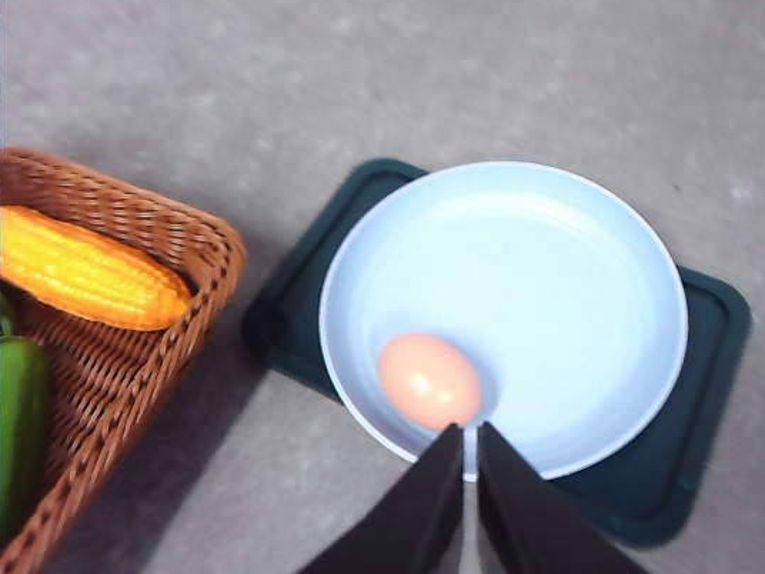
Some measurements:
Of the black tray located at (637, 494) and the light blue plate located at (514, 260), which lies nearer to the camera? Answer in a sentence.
The black tray is closer to the camera.

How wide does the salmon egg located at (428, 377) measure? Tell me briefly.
57 millimeters or so.

